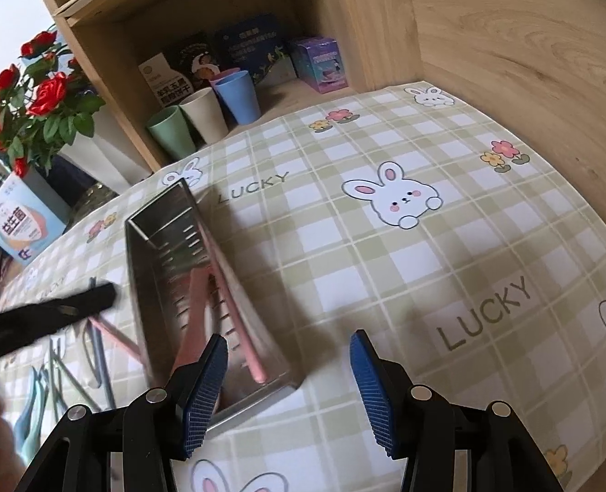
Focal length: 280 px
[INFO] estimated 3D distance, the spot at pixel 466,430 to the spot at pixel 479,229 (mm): 206
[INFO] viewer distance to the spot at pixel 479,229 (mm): 216
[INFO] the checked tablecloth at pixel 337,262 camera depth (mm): 233
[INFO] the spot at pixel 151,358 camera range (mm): 174
